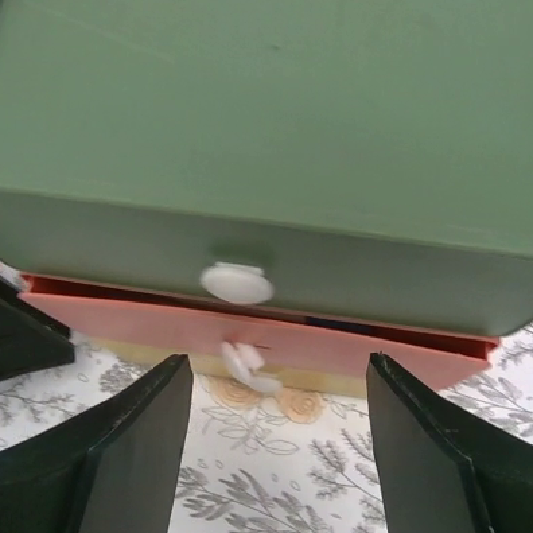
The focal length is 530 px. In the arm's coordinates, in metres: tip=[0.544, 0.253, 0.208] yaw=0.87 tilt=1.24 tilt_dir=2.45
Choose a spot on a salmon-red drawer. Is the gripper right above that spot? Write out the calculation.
Salmon-red drawer: pixel (116, 316)
Going straight down, the gripper lands at: (292, 439)
Error right in the picture ≈ -0.069 m
Error up in the picture ≈ 0.035 m
Picture right, in the arm's axes = (cos(yaw), sin(yaw)) = (cos(0.87), sin(0.87)) = (0.645, 0.764)
Picture up, in the arm's axes = (-sin(yaw), cos(yaw)) = (-0.764, 0.645)
Move = error right · picture right + error up · picture up = -0.069 · (0.645, 0.764) + 0.035 · (-0.764, 0.645) = (-0.071, -0.030) m
Goal = tip + move = (0.544, 0.253) + (-0.071, -0.030) = (0.473, 0.223) m
Distance to move = √((-0.071)² + (-0.030)²) = 0.077 m
Lined up (within 0.02 m)? 0.077 ≥ 0.02, so no
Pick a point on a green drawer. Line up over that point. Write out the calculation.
Green drawer: pixel (373, 137)
Going straight down, the gripper lands at: (292, 439)
Error right in the picture ≈ 0.026 m
Error up in the picture ≈ 0.053 m
Picture right, in the arm's axes = (cos(yaw), sin(yaw)) = (cos(0.87), sin(0.87)) = (0.645, 0.764)
Picture up, in the arm's axes = (-sin(yaw), cos(yaw)) = (-0.764, 0.645)
Move = error right · picture right + error up · picture up = 0.026 · (0.645, 0.764) + 0.053 · (-0.764, 0.645) = (-0.024, 0.054) m
Goal = tip + move = (0.544, 0.253) + (-0.024, 0.054) = (0.520, 0.307) m
Distance to move = √((-0.024)² + 0.054²) = 0.059 m
Lined up before moving (within 0.02 m)? 0.059 ≥ 0.02, so no
